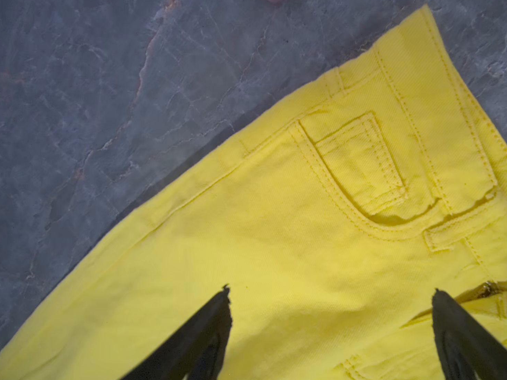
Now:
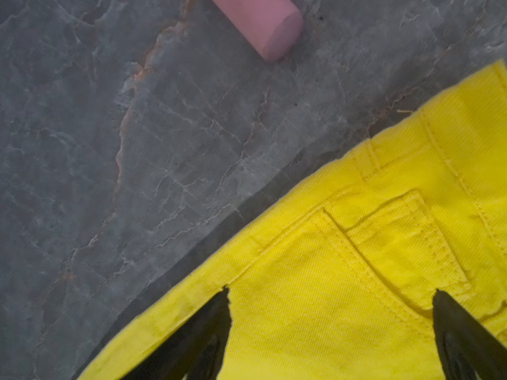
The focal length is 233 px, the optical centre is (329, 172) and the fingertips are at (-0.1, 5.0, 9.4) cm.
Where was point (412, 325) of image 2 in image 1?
[359, 225]
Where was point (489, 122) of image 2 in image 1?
[419, 52]
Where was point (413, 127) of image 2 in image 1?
[367, 56]
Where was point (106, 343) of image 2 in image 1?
[102, 237]
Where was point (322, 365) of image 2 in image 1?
[284, 252]
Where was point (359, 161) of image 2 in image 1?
[329, 82]
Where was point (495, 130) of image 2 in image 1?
[423, 59]
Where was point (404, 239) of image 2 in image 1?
[359, 151]
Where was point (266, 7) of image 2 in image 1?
out of view
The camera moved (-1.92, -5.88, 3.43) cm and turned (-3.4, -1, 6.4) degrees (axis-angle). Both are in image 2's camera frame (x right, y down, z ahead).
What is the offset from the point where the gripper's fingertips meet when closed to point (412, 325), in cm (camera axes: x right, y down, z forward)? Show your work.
Match in image 1: (359, 225)
Lens distortion: small
With the camera's turn undone = (359, 225) rotated by (3.4, 1, -6.4) degrees = (368, 207)
Parallax in y = 207 − 325 = -118 px
Pixels from centre = 207 − 172 = 35 px
Depth = (focal length × move down − pixels from centre × move ahead) ÷ parallax = (233 × (-5.88) − 35 × 3.43) ÷ (-118) = (-1370.04 − 120.05) ÷ (-118) = -1490.09 ÷ (-118) = 12.6 cm
Right of the camera ≈ 4.5 cm
Down from the camera ≈ 7.8 cm
From the fingertips = (right, down, depth) − fingertips = (4.5, 7.8, 12.6) − (-0.1, 5.0, 9.4) = (4.6, 2.8, 3.2) cm
If I closed now, would that point be between the fingertips? no
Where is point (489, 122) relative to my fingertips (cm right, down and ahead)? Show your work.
Match in image 1: (419, 52)
Lens distortion: small, but non-square pixels can throw off triangulation
Depth by eye ≈ 9.5 cm
Right of the camera = (x − centre x) × depth ÷ focal length = (489 − 329) × 9.5 ÷ 233 = 6.5 cm
Down from the camera = (y − centre y) × depth ÷ focal length = (122 − 172) × 9.5 ÷ 233 = -2.0 cm
From the fingertips = (right, down, depth) − fingertips = (6.5, -2.0, 9.5) − (-0.1, 5.0, 9.4) = (6.6, -7.0, 0.1) cm
If I closed now, would that point be between the fingertips? no
